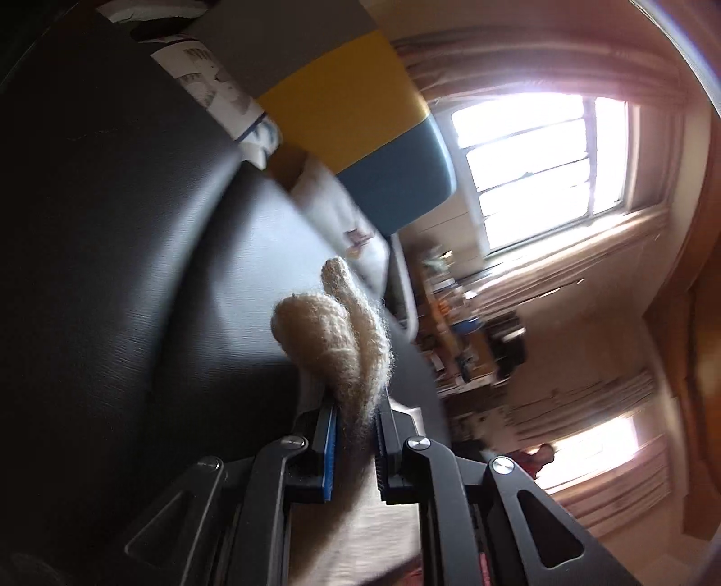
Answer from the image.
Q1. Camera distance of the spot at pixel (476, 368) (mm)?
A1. 2239 mm.

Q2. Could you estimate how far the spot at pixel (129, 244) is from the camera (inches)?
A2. 5.8 in.

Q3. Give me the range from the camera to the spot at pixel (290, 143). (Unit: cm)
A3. 74.9 cm.

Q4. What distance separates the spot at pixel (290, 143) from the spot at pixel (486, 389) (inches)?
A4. 115.3 in.

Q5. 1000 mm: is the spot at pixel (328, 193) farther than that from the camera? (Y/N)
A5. N.

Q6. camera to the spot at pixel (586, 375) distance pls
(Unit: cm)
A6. 218.5 cm.

